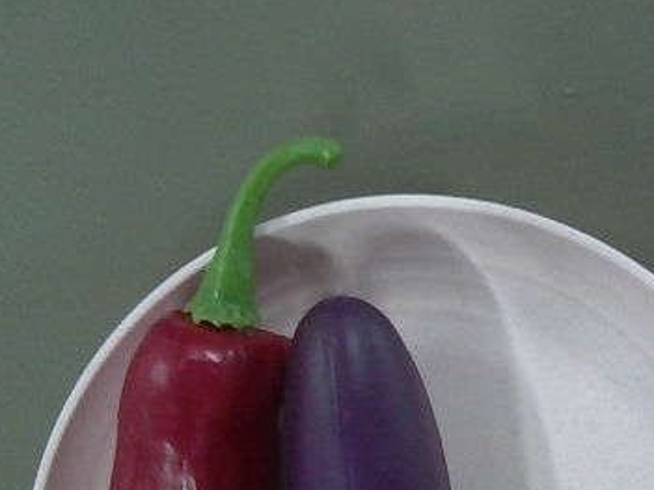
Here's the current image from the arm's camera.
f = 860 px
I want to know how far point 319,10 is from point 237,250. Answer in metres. about 0.074 metres
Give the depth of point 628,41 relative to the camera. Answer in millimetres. about 224 millimetres
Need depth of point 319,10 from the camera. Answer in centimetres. about 24.1 centimetres
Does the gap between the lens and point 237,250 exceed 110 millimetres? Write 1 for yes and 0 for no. 1
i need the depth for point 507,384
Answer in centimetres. about 21.9 centimetres
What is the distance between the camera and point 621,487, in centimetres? about 21.1 centimetres
